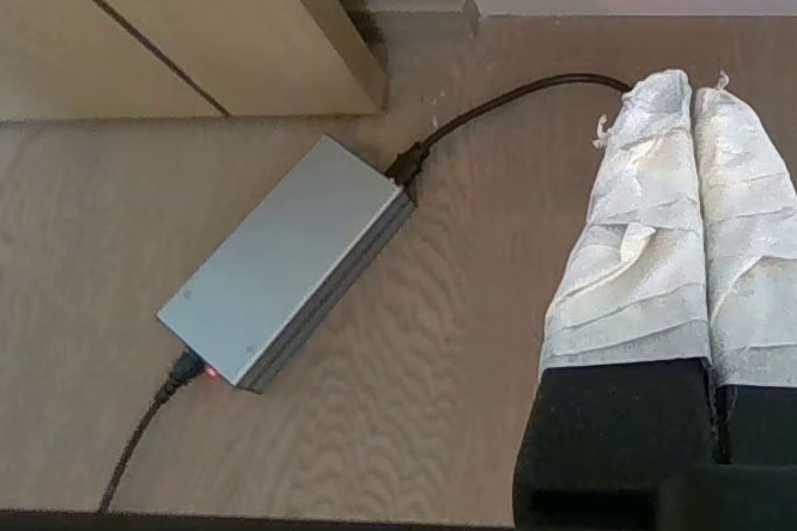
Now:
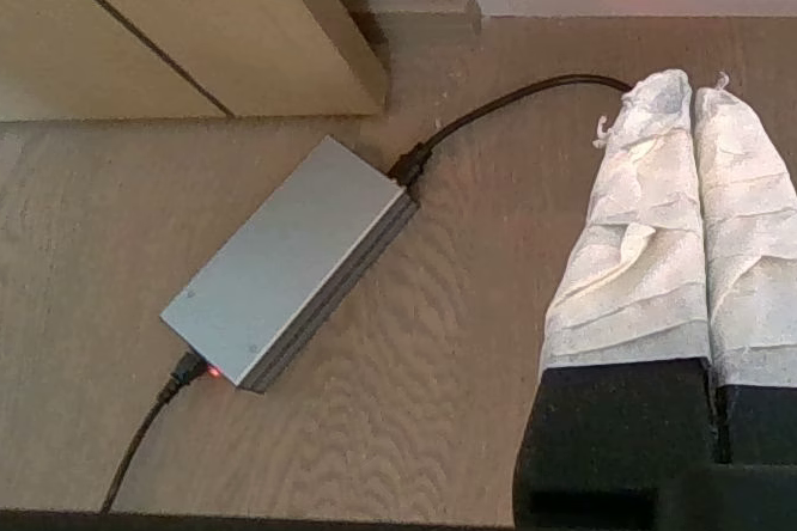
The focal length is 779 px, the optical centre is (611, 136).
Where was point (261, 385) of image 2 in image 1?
[258, 385]
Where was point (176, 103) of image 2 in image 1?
[173, 103]
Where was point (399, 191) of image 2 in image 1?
[396, 191]
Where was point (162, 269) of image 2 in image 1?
[159, 269]
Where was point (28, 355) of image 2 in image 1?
[24, 356]
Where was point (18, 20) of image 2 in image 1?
[15, 20]
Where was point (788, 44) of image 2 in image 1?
[785, 44]
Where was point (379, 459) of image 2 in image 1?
[377, 459]
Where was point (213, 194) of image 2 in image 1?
[210, 194]
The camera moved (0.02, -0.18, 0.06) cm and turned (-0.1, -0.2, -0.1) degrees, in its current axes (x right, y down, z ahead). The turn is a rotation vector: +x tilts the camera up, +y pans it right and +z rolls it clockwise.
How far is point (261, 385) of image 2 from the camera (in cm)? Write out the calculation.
Match in image 1: (258, 385)
Lens distortion: small
Corrected for the turn = (258, 385) rotated by (0.1, 0.2, 0.1) degrees = (261, 382)
Disparity in y = 382 - 385 = -3 px, too small to triangulate
Estimated depth: about 69.2 cm
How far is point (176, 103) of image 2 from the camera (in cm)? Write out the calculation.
Match in image 1: (173, 103)
Lens distortion: small
Corrected for the turn = (173, 103) rotated by (0.1, 0.2, 0.1) degrees = (177, 101)
Disparity in y = 101 - 103 = -2 px, too small to triangulate
Estimated depth: about 76.2 cm
